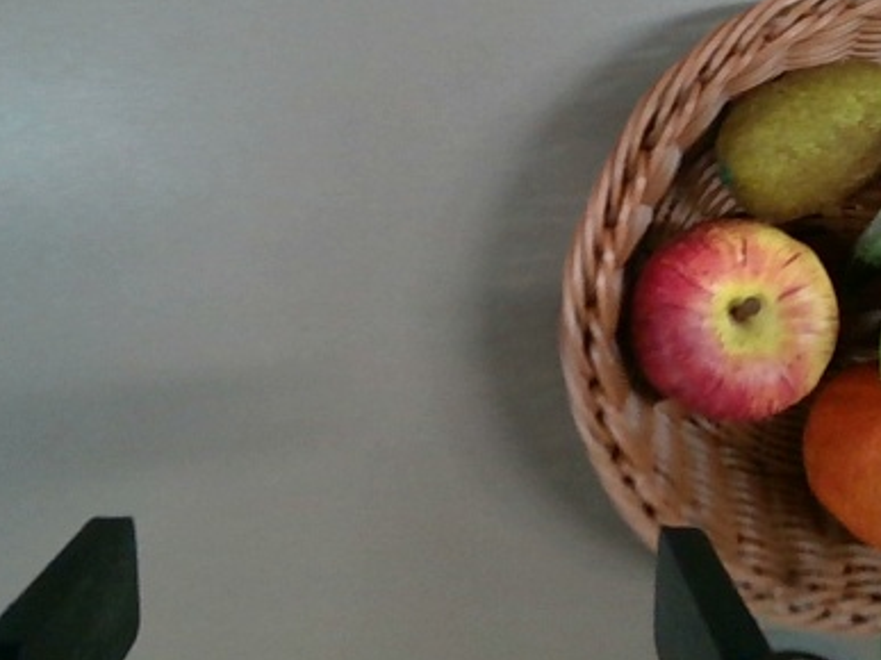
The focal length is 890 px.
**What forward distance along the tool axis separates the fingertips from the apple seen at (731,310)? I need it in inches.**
about 5.6 in

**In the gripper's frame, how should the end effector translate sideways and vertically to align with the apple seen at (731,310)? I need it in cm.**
10.6 cm right; 2.6 cm up

